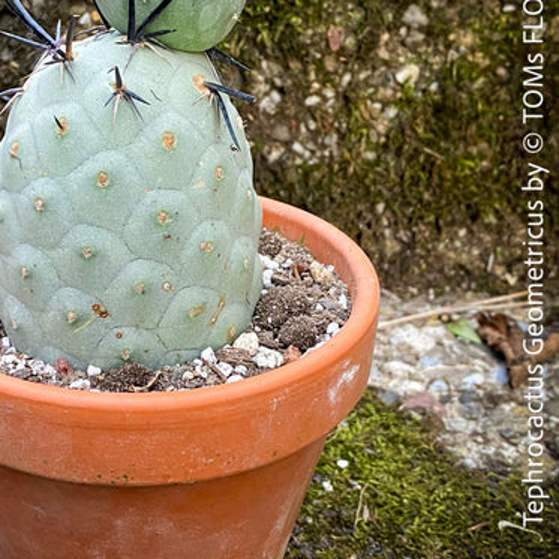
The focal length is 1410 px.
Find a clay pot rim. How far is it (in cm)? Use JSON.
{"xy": [137, 400], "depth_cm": 25.4}
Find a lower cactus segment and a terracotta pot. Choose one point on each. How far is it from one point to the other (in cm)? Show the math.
Lower cactus segment: at (123, 209), depth ≈ 26.6 cm
Terracotta pot: at (141, 478), depth ≈ 25.8 cm
Difference in the image plane ≈ 4.9 cm
Depth difference = 26.6 - 25.8 = 0.8 cm
Total distance = sqrt(difference in the image plane^2 + depth difference^2) = sqrt(4.9^2 + 0.8^2) = 5.0 cm
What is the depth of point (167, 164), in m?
0.266
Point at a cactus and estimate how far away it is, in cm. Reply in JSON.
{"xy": [147, 71], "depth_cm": 27.0}
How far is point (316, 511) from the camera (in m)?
0.349
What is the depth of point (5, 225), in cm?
27.8
